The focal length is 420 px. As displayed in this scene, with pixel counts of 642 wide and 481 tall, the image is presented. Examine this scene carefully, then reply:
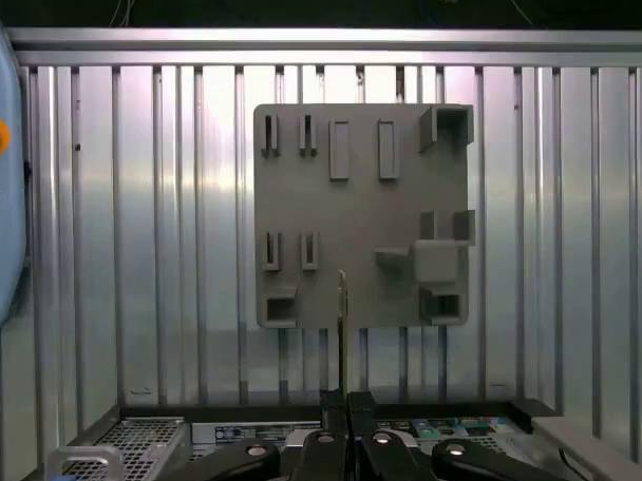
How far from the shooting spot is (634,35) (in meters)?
0.427

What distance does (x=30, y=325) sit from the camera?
1.310 feet

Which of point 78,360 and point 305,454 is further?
point 78,360

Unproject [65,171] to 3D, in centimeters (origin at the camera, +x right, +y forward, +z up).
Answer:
(-24.8, 40.3, 6.7)

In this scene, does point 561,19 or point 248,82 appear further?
point 561,19

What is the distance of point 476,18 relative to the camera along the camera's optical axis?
4.120ft

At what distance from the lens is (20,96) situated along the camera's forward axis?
1.251ft

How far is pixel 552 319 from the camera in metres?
0.419

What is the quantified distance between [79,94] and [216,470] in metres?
0.423

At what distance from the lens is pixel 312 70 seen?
415 millimetres

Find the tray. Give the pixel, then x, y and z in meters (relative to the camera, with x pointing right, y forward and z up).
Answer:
(362, 170), at (0.040, 0.407, 0.068)

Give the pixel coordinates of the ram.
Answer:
(343, 319)

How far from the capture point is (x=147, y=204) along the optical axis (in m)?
0.405

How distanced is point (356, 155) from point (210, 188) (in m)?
0.145

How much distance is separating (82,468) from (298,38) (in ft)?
1.342

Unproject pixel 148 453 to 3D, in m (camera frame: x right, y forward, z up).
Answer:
(-0.139, 0.330, -0.172)

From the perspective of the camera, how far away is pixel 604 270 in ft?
1.384

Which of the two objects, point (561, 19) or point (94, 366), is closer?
point (94, 366)

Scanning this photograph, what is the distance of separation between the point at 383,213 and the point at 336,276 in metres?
0.077
